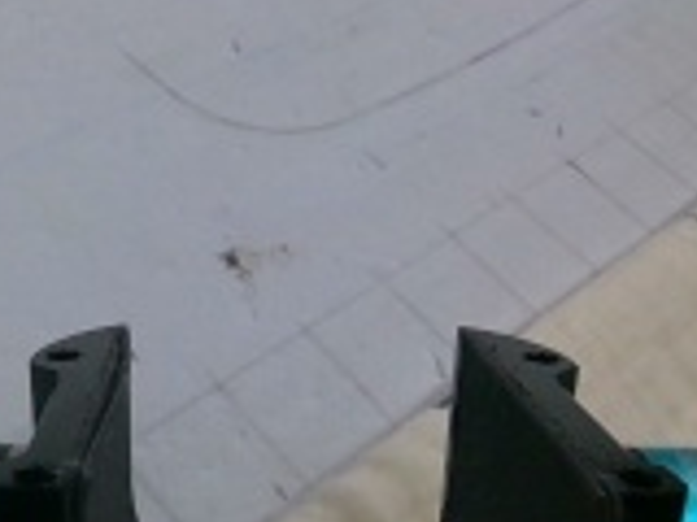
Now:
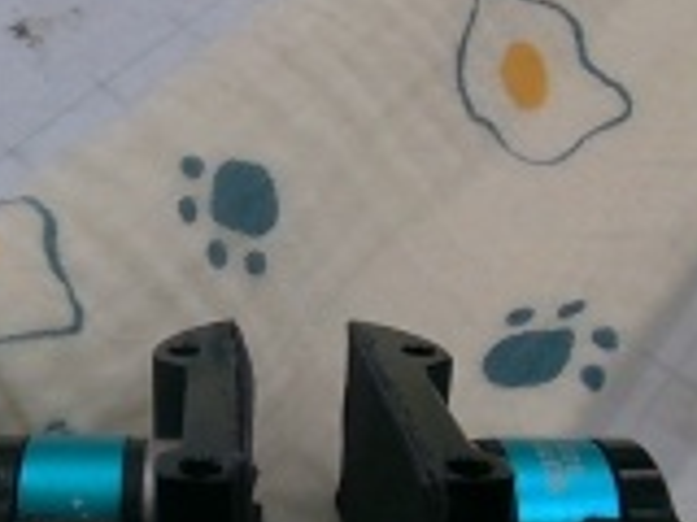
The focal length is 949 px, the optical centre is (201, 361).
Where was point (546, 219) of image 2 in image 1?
out of view
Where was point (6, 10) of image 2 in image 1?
[218, 237]
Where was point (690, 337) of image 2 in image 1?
out of view
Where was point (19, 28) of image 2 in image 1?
[230, 257]
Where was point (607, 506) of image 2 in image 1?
on the gripper
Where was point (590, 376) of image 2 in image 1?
out of view
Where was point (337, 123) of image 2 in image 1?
hidden
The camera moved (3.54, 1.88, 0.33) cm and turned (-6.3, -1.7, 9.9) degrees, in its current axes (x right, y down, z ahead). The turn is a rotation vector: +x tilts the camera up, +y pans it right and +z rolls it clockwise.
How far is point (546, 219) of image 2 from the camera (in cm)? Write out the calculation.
In image 1: out of view, so can't triangulate
Depth ~ 13.4 cm
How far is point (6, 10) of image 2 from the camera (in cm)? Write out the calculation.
In image 1: (218, 237)
Lens distortion: small
With the camera's turn undone = (218, 237) rotated by (6.3, 1.7, -9.9) degrees = (216, 126)
Disparity in x = 216 - 6 = 210 px
Pixels from centre = 216 - 201 = 15 px
Depth = (focal length * move right - pixels from centre * move ahead) / disparity = (949 * 3.54 - 15 * 0.33) / 210 = (3359.46 - 4.95) / 210 = 3354.51 / 210 = 16.0 cm
